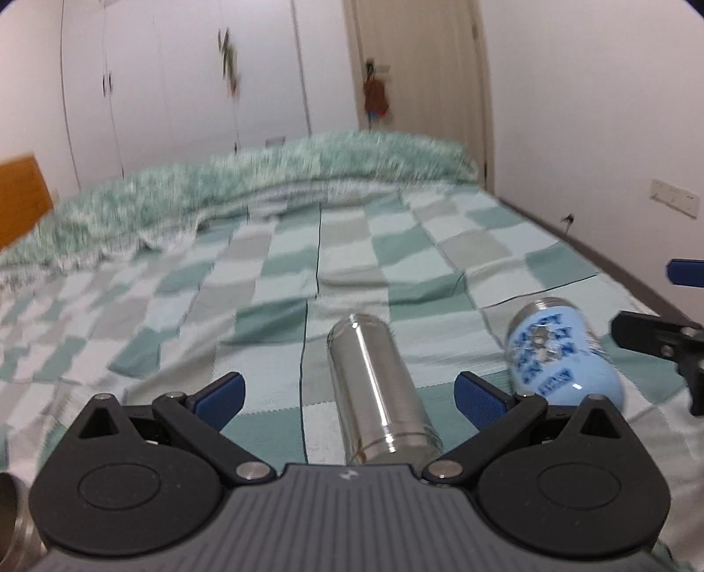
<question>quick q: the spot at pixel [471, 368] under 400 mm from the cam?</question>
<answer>Yes</answer>
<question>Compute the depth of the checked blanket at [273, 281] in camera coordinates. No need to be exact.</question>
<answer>493 mm</answer>
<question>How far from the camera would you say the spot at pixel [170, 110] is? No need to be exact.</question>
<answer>1606 mm</answer>
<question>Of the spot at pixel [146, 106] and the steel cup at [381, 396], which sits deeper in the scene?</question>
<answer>The spot at pixel [146, 106]</answer>
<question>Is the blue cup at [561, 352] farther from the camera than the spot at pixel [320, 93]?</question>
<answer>No</answer>
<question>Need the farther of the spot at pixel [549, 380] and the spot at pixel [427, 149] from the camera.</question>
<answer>The spot at pixel [427, 149]</answer>
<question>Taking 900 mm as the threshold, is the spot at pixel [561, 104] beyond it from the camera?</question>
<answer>Yes</answer>
